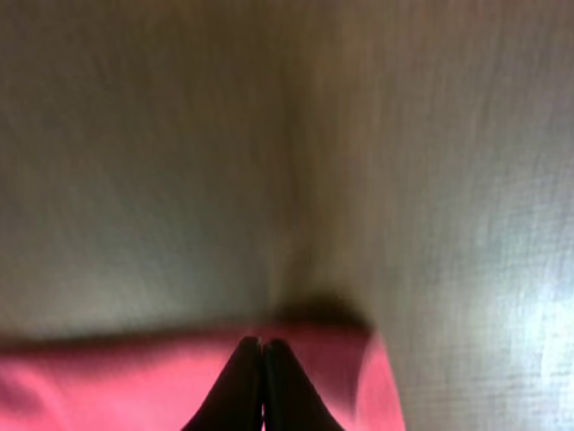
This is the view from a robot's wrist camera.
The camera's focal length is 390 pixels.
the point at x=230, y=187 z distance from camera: 9 cm
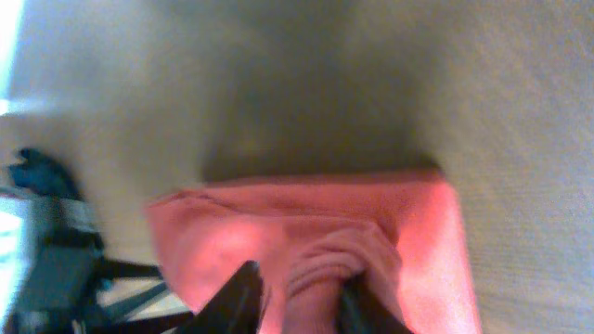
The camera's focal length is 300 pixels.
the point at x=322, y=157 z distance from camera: 15 cm
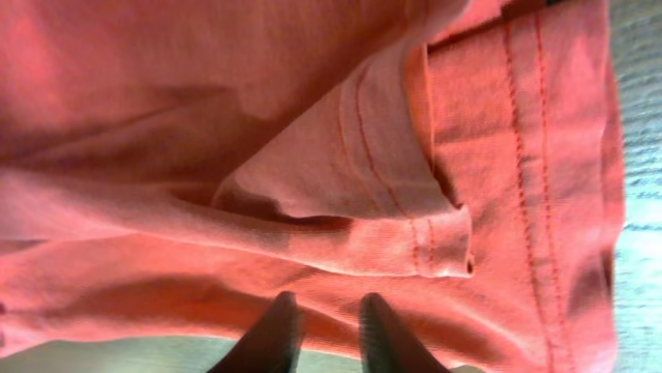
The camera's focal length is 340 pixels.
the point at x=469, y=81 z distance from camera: 9 cm
